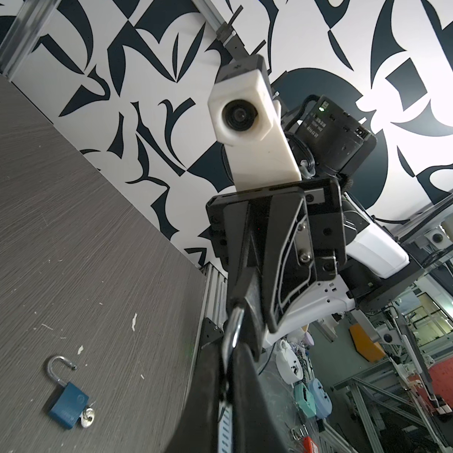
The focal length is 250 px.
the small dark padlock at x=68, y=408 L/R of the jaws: left
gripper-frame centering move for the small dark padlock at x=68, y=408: 0.191 metres to the left, 0.255 metres down
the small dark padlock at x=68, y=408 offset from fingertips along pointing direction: 0.124 metres
